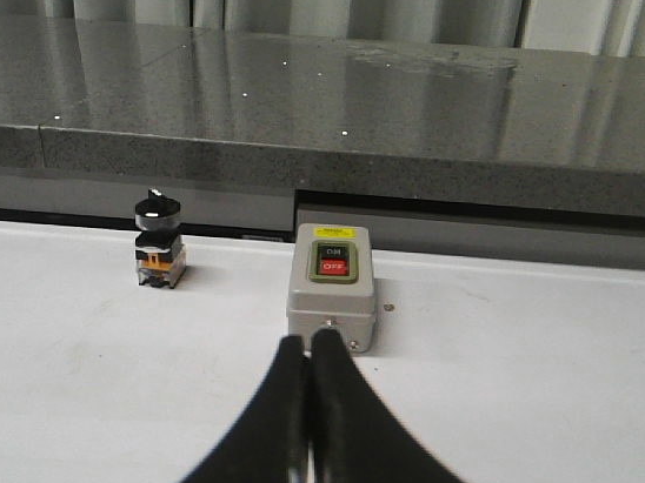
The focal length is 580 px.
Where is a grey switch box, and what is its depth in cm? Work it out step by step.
Position in the image: (332, 287)
Opposite edges: (289, 285), (375, 291)
Span in pixels = sqrt((375 - 289)^2 + (291 - 285)^2) = 86 px
Real span: about 5.6 cm
Depth = focal length * real span / span in pixels = 580 * 5.6 / 86 = 37.8 cm
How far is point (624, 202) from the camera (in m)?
0.481
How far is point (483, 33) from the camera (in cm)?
105.4
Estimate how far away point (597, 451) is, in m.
0.332
